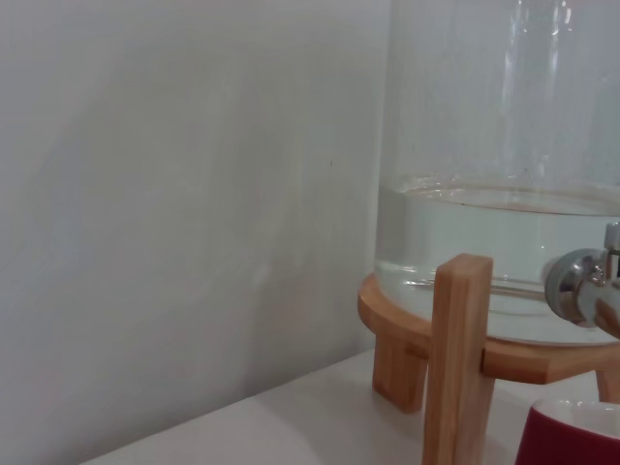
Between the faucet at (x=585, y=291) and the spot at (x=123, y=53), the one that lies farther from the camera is the spot at (x=123, y=53).
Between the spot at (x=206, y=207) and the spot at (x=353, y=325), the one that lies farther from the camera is the spot at (x=353, y=325).
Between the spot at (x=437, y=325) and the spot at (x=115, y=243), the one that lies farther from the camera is the spot at (x=115, y=243).
